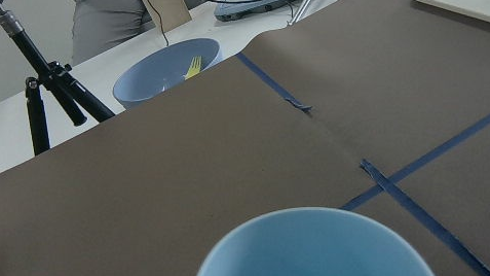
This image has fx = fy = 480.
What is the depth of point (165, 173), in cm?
53.5
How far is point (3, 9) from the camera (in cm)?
66.3
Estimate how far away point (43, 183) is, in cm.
60.7
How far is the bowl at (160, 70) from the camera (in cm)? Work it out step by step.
Physical span ≈ 19.3 cm
Opposite edges: (114, 94), (217, 42)
Span in pixels = sqrt((217 - 114)^2 + (94 - 42)^2) = 115 px
Depth = focal length * physical span / span in pixels = 480 * 19.3 / 115 = 80.6 cm
